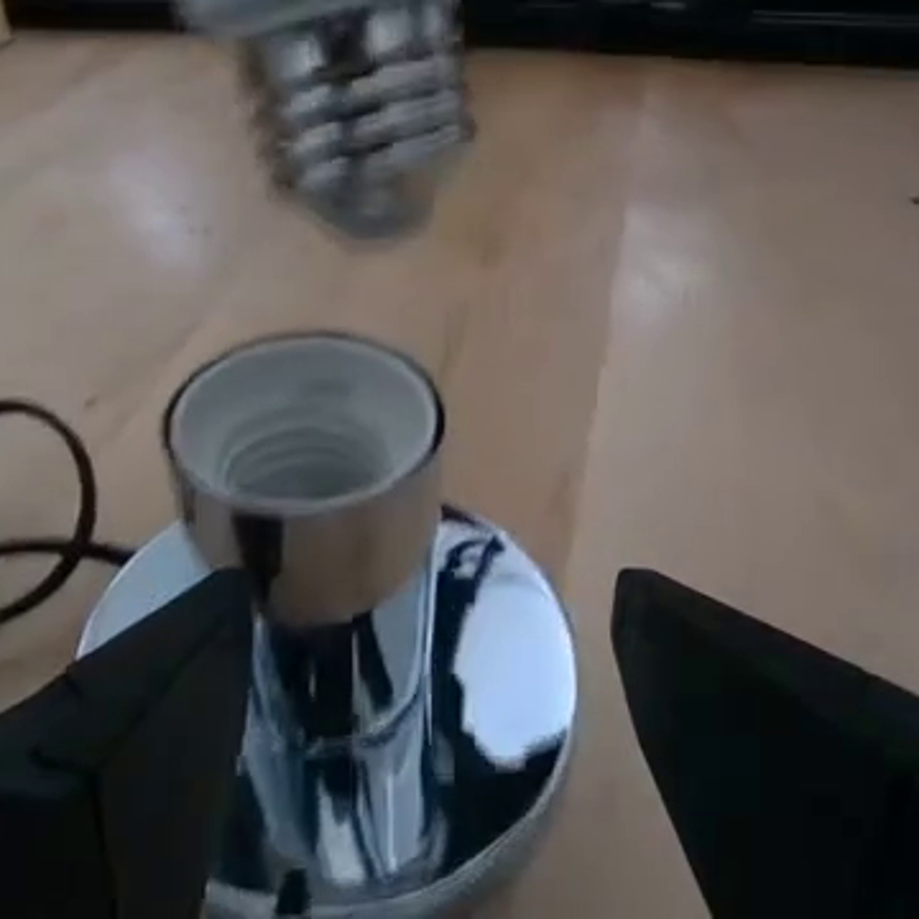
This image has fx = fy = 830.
> Tell me whether the bulb is left or right of the end effector.
[A] left [B] right
A
> How much should the hand move up or down, in its own frame, to line up with the bulb?
[A] up by 6.6 centimetres [B] down by 6.6 centimetres
A
